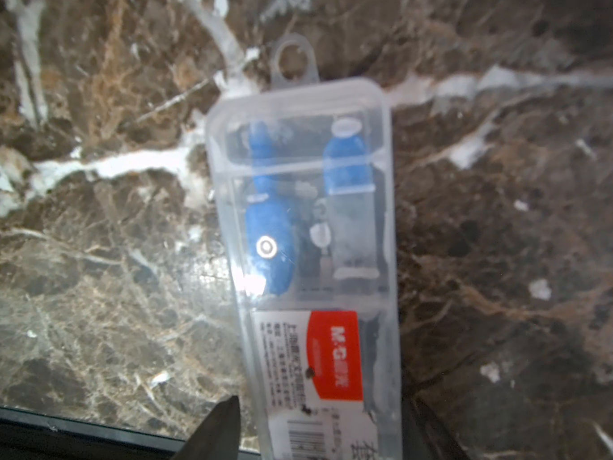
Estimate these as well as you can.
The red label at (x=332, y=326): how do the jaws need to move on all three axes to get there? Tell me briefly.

Head 0.3 centimetres right, 3.1 centimetres up and 0.1 centimetres forward.

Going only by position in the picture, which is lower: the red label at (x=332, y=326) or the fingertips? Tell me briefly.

In the picture, the fingertips appear lower than the red label at (x=332, y=326).

